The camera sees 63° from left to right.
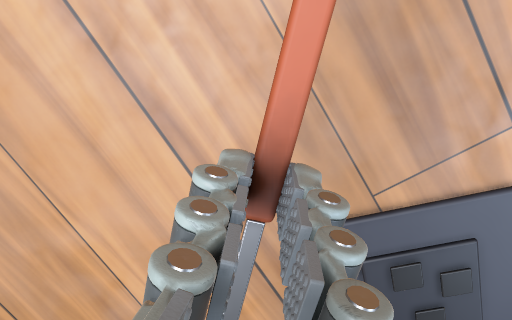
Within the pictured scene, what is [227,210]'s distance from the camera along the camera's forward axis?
4.53 inches

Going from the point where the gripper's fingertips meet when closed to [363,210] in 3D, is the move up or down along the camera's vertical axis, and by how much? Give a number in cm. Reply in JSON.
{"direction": "down", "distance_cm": 2.7}

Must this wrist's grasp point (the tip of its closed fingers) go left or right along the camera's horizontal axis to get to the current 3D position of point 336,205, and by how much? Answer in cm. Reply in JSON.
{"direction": "right", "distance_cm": 2.3}

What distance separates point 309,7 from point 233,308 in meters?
0.129

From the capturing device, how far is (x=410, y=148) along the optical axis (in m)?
0.329

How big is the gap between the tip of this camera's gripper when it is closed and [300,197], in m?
0.014

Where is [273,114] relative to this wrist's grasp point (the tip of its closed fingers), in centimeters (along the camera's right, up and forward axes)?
(0.3, 3.2, 0.1)

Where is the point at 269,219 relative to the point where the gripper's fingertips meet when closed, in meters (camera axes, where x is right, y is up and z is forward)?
(0.002, -0.008, 0.018)

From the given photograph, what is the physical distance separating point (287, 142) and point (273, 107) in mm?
14

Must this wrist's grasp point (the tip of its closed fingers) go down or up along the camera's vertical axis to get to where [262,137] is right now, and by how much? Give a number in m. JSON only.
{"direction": "up", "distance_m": 0.024}

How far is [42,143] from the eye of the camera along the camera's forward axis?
33.8 cm

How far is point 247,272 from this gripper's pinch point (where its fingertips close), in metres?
0.044

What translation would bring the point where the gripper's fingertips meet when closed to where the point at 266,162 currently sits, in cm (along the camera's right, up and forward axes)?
(0.1, 1.5, 0.8)

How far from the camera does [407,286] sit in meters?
0.357

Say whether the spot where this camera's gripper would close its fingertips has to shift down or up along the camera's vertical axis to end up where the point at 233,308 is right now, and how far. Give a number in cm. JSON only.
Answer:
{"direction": "down", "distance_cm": 5.0}

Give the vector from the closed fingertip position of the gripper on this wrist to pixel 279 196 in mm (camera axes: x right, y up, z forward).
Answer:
(6, 1, 15)

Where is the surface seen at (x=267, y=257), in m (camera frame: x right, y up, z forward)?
(0.010, -0.088, 0.372)

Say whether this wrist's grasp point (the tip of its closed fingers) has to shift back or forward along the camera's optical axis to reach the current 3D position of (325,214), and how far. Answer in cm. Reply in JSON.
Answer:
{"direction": "back", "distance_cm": 1.8}

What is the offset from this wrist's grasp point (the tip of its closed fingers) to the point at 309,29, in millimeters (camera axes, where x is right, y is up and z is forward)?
(15, 60, -10)
